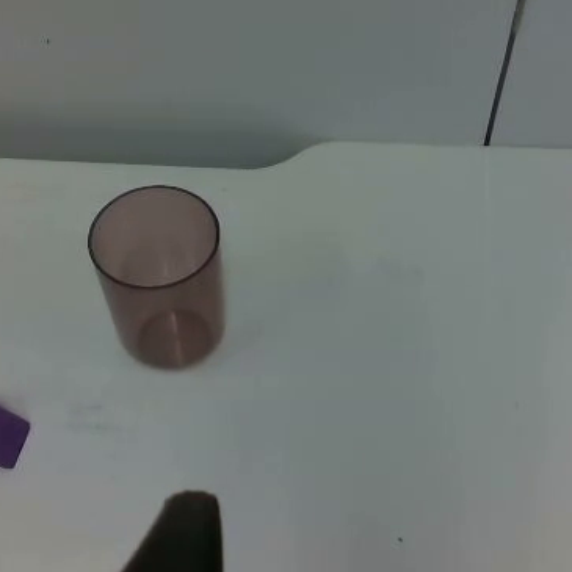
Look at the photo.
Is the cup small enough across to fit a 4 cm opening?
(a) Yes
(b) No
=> b
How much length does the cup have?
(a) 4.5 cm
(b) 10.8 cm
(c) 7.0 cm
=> b
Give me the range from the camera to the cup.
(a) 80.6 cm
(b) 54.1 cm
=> b
